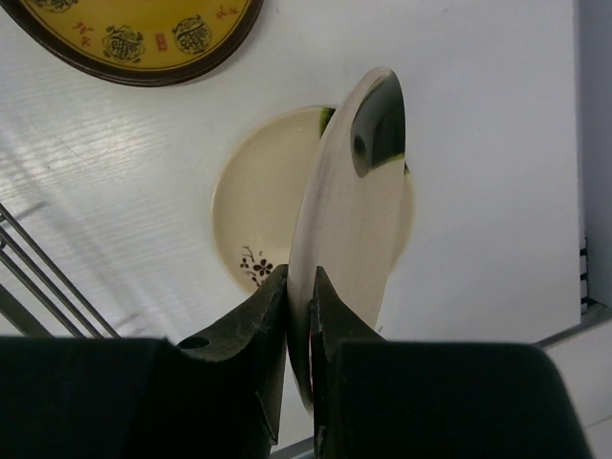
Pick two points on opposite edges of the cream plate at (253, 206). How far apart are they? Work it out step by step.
True size ≈ 12.5 cm
Opposite edges: (235, 280), (285, 113)
Size in the image = √((285 - 235)² + (280 - 113)²) = 174 px
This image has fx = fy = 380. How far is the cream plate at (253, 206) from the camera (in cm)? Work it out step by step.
Depth = focal length × true size / size in the image = 380 × 12.5 / 174 = 27.3 cm
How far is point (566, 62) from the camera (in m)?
0.304
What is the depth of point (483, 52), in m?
0.283
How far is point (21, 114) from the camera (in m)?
0.222
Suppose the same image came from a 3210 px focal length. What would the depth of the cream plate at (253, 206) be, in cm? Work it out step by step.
Depth = focal length × true size / size in the image = 3210 × 12.5 / 174 = 230.6 cm
